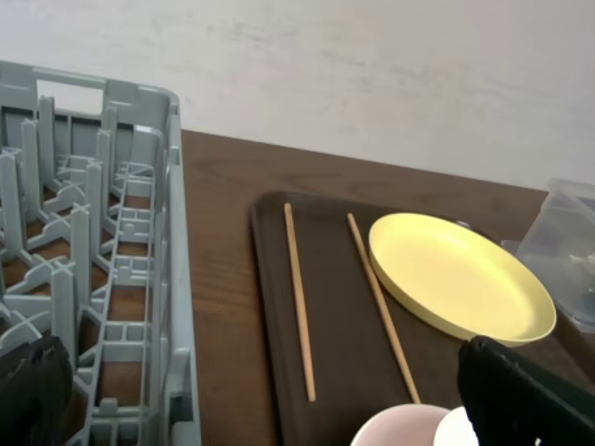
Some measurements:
To line up with the chopsticks near (x=298, y=304), the gripper must shift right.
